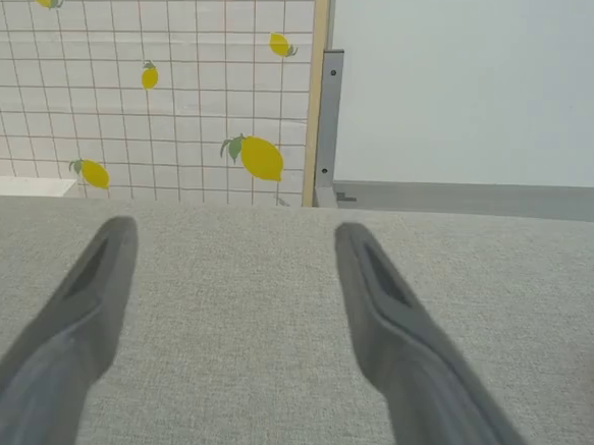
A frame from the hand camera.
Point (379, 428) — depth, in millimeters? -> 251mm
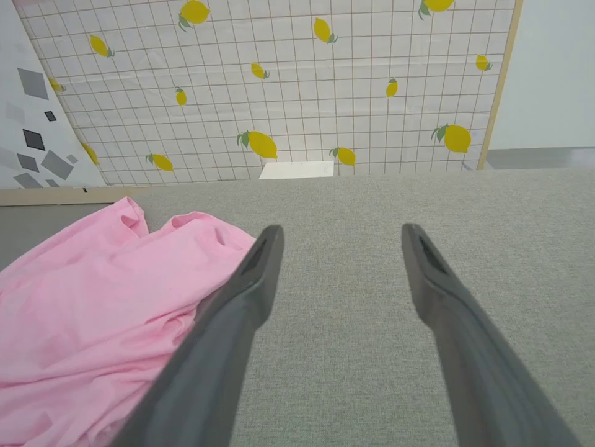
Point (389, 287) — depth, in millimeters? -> 255mm
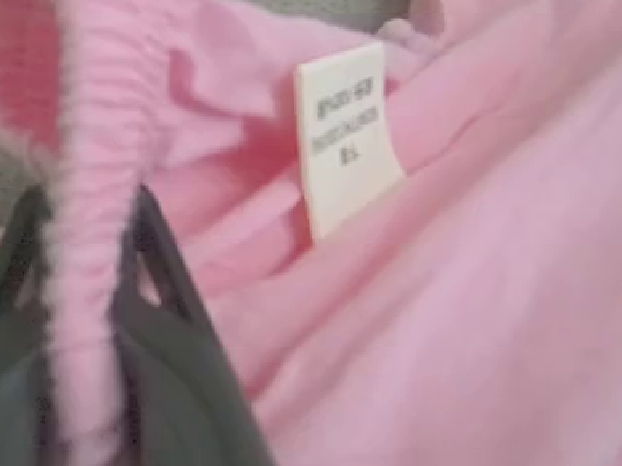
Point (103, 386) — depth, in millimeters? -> 77mm
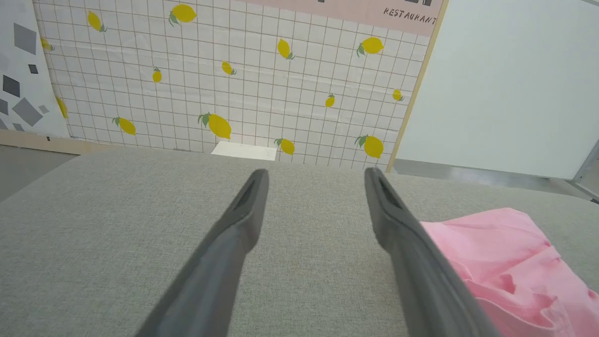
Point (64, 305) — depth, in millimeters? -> 188mm
